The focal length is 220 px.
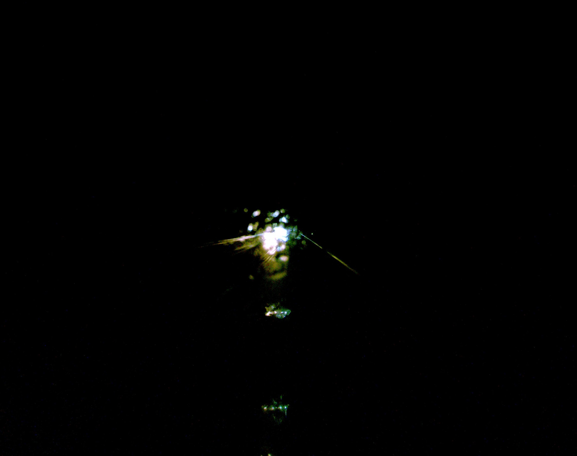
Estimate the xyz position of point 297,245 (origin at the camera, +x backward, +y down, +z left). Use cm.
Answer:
(-1916, 166, -43)

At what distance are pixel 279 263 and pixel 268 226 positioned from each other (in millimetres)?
26725

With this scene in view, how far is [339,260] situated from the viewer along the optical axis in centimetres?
1024

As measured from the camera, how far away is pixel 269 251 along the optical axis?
1517 centimetres

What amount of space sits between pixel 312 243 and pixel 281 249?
7.40 m

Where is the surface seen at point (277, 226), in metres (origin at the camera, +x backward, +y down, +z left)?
(-35.93, 0.00, 2.50)

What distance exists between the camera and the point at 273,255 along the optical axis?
12.6 meters

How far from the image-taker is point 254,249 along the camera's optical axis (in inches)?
638

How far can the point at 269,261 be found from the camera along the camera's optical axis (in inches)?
394

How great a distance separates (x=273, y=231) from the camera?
35.9 metres

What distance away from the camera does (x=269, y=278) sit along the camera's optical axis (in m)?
6.79

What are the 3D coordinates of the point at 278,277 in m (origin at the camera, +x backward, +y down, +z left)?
(-6.80, 1.59, 0.44)

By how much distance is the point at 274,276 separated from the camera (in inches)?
276

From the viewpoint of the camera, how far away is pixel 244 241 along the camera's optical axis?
1009 inches
